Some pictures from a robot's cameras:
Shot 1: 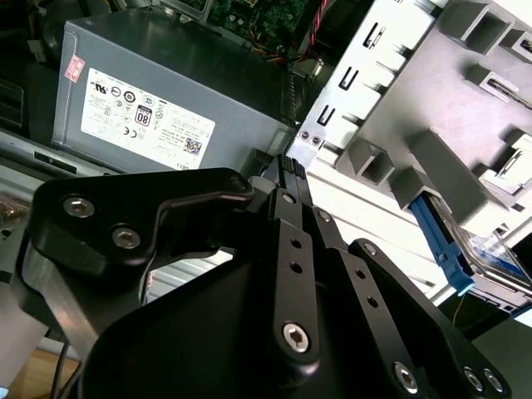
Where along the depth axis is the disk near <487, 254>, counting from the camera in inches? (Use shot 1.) 11.8 inches.
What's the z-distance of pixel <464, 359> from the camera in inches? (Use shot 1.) 3.2 inches.
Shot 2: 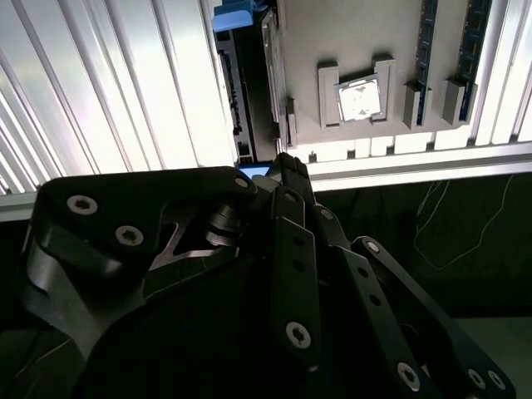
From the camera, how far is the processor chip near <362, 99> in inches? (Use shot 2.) 11.4 inches.
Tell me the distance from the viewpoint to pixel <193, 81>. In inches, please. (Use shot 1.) 7.4 inches.
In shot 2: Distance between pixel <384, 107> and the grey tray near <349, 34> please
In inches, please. 2.7 inches.
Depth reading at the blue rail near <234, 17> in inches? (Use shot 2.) 5.1 inches.
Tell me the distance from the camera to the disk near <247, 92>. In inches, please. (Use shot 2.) 6.1 inches.
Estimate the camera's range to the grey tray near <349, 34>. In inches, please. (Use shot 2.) 10.7 inches.
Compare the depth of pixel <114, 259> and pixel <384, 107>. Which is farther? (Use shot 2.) Pixel <384, 107>.
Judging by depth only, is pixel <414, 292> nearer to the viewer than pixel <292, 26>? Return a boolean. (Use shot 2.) True
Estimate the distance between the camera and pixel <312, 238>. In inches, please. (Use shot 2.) 3.9 inches.
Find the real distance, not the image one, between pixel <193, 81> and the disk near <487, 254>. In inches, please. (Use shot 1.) 11.6 inches.
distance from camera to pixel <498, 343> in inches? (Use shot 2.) 62.5 inches.
